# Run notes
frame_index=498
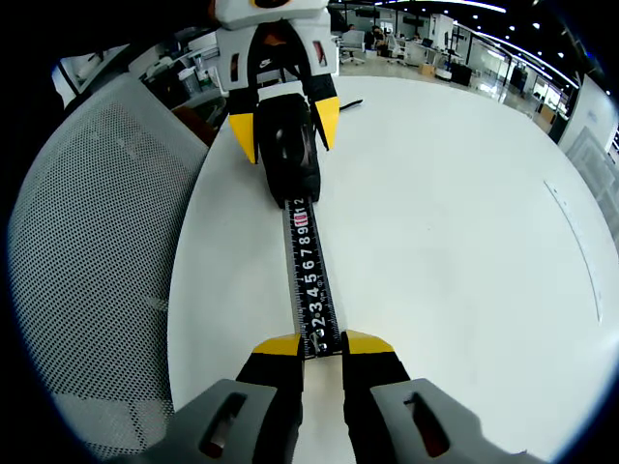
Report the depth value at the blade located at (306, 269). approx. 0.136 metres
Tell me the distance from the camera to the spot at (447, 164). approx. 0.207 metres
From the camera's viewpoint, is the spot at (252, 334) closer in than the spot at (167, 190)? yes
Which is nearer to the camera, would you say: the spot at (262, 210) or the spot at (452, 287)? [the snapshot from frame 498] the spot at (452, 287)
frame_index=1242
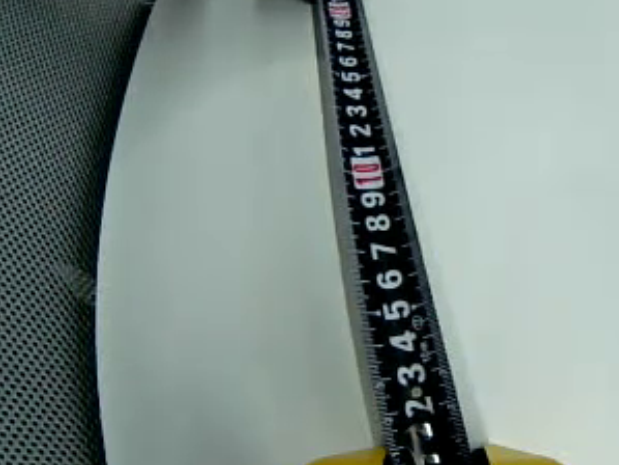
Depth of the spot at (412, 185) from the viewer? approx. 0.160 metres
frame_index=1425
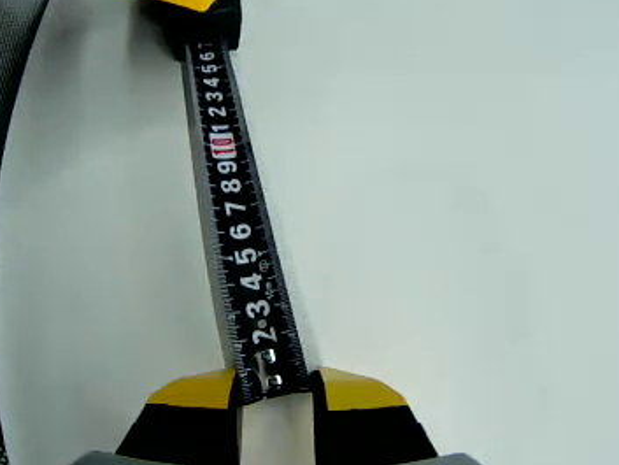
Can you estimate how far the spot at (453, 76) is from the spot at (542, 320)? approx. 0.140 metres
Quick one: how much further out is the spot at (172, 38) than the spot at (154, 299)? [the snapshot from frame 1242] approx. 0.071 metres
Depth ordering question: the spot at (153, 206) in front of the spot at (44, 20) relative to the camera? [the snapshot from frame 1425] yes
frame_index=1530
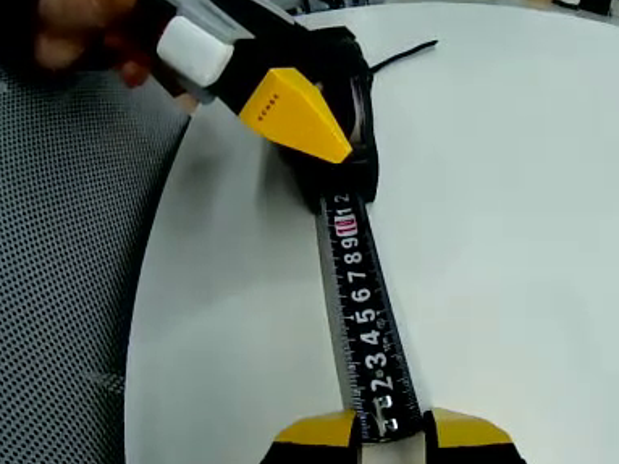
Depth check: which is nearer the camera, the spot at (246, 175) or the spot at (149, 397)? the spot at (149, 397)
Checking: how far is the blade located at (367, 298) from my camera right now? approx. 0.136 metres
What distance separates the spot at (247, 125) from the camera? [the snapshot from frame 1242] approx. 0.194 metres
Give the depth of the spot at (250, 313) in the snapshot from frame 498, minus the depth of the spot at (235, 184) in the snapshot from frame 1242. -0.044 metres
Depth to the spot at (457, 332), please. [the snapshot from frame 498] approx. 0.115 metres
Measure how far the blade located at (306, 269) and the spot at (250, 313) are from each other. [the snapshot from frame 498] approx. 0.054 metres
